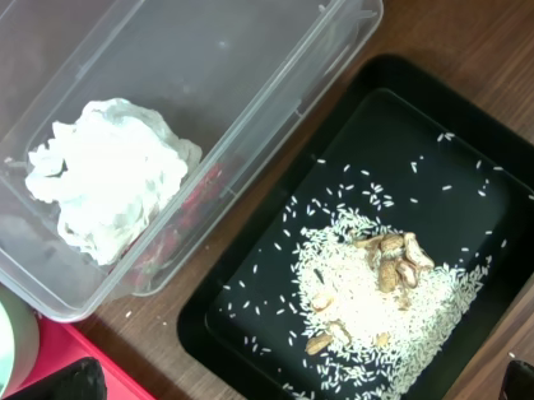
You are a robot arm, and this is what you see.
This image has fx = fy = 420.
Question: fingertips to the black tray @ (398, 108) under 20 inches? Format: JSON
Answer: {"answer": true}

